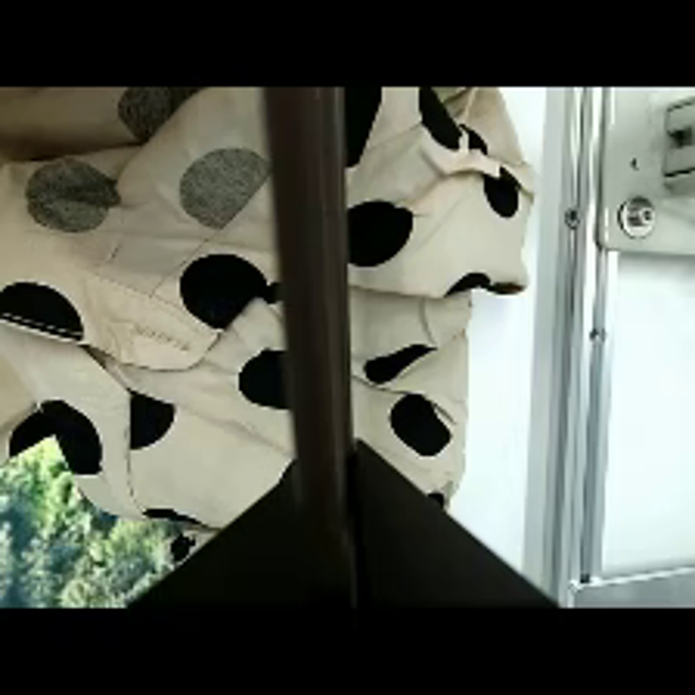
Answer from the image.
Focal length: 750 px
(1) Guess how far pixel (156, 460) is from the lens.
Solution: Pixel (156, 460) sits 25.4 cm from the camera.
(2) Check: pixel (169, 184) nearer than 46 cm to camera?
Solution: yep
(3) Along the viewing direction, how far away is pixel (286, 442)?
Solution: The scene depth at pixel (286, 442) is 26.3 cm.
(4) Quick check: how far is pixel (100, 203) from pixel (286, 442)?
Solution: The vector from pixel (100, 203) to pixel (286, 442) has a length of 10.1 cm.
(5) What distance is pixel (141, 529) from the camera at?
Solution: Along the camera's viewing axis, pixel (141, 529) is 27.7 cm out.
